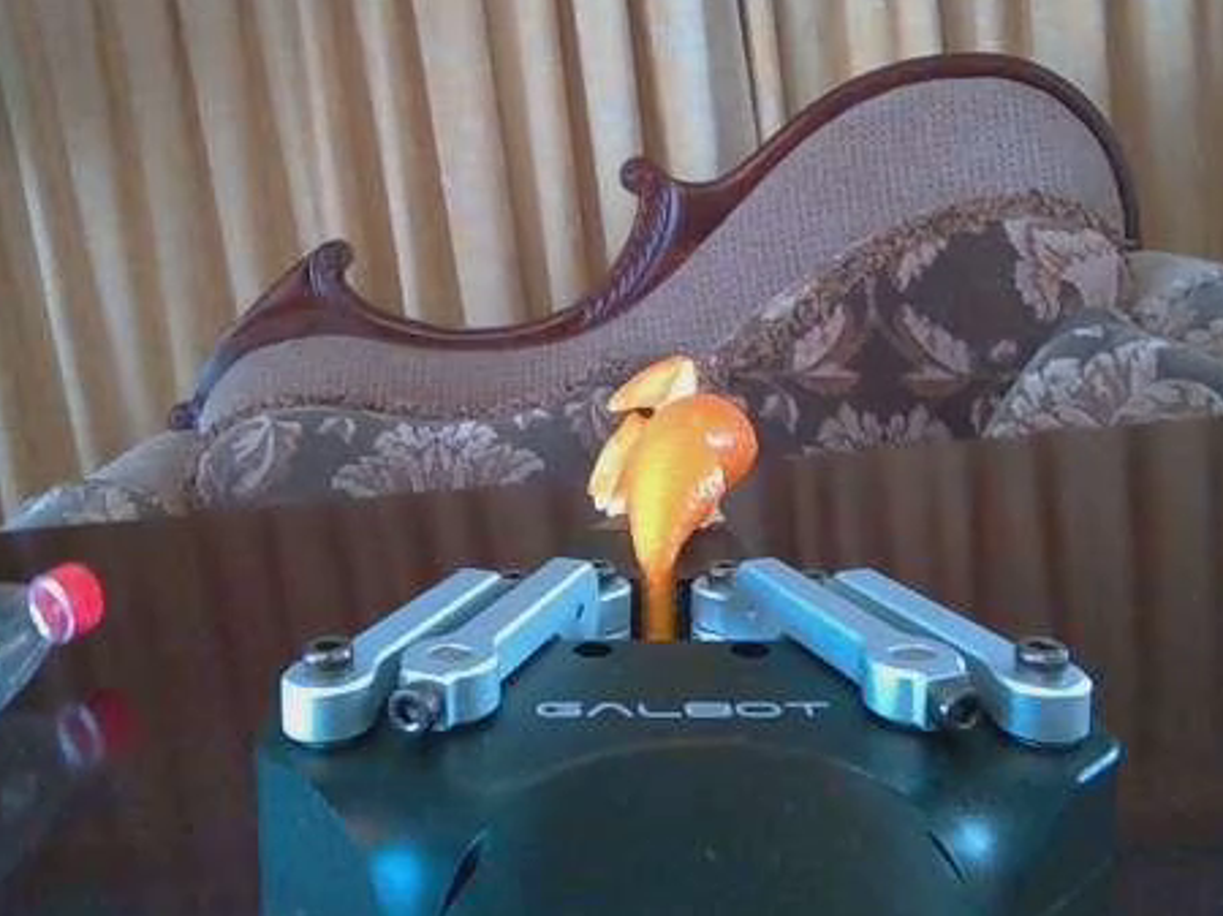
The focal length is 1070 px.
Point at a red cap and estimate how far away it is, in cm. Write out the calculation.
Position in the image: (66, 596)
Edges: (51, 569), (83, 633)
Apparent span = sqrt((83 - 51)**2 + (633 - 569)**2) = 72 px
True span ~ 3.2 cm
Depth = focal length * true span / apparent span = 1070 * 3.2 / 72 = 47.6 cm
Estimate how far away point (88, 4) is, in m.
2.363
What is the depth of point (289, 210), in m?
2.437
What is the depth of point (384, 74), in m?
2.348
